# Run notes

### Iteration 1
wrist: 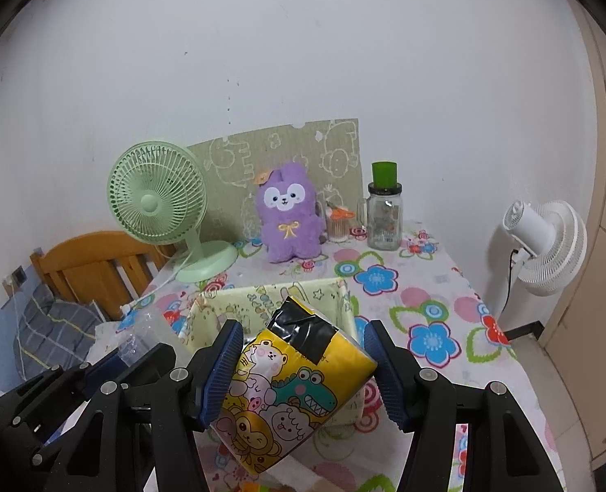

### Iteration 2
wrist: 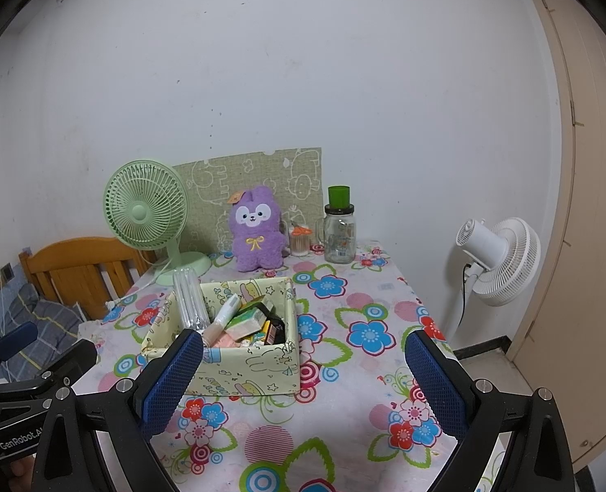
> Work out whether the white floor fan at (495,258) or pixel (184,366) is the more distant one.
The white floor fan at (495,258).
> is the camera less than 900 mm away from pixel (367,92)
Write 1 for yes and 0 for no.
1
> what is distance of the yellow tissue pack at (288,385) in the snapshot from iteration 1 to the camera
90 mm.
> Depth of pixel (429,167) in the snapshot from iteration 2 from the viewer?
670 mm.
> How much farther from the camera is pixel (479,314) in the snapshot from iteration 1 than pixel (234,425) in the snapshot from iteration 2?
78 mm.
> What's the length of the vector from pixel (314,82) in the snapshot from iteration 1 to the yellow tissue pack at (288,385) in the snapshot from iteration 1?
593 mm.
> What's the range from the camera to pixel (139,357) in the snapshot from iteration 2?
344 mm.
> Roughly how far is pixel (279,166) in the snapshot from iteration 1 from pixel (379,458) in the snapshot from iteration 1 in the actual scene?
596 mm.
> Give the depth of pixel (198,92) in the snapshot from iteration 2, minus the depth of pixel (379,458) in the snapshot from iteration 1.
383 mm.
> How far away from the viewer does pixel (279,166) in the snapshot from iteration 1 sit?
592 mm.
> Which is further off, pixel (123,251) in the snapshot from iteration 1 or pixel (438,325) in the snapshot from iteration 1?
Pixel (123,251) in the snapshot from iteration 1.
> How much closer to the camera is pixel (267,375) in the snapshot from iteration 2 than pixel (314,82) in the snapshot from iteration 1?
227 mm.
